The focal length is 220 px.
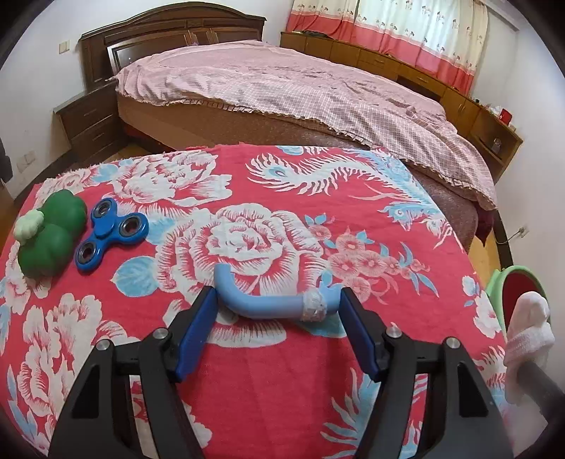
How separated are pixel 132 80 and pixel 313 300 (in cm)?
143.7

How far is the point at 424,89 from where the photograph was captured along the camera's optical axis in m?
1.729

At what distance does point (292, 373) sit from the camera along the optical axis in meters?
0.101

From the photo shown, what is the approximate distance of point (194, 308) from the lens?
3.64 inches

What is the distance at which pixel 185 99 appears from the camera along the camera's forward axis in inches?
26.02

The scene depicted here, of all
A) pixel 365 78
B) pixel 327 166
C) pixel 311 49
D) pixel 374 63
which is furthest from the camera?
pixel 311 49

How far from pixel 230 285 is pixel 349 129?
0.544 metres

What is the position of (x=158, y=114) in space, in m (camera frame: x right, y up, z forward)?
(-0.564, 0.549, 0.778)

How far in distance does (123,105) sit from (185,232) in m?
1.335

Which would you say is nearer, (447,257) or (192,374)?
(192,374)

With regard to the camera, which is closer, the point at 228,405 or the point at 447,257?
the point at 228,405

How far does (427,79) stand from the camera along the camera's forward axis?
162.4cm

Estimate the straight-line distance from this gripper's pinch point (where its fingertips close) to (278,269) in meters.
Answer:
0.016

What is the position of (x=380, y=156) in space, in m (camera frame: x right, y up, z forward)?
(0.137, 0.105, 0.263)

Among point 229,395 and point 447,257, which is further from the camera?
point 447,257

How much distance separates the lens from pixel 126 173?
7.26 inches

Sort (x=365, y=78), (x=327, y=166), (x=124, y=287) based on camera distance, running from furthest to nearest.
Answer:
(x=365, y=78)
(x=327, y=166)
(x=124, y=287)

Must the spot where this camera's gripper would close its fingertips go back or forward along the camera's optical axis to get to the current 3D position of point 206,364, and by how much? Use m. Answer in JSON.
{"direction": "back", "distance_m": 0.033}

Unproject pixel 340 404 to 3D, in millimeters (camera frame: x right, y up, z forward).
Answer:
(34, -95, 90)

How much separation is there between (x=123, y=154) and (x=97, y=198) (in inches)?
52.88

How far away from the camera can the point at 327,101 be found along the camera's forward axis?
547 mm

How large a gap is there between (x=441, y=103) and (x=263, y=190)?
9.394 feet

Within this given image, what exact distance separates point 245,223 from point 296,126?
0.488 meters

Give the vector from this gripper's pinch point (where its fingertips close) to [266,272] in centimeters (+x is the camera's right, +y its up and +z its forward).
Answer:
(-0.8, 1.0, 0.8)

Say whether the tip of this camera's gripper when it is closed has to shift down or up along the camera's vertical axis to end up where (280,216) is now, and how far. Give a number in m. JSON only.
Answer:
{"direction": "up", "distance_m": 0.048}

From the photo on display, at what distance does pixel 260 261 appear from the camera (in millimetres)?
143

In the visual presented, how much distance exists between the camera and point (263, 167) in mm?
208
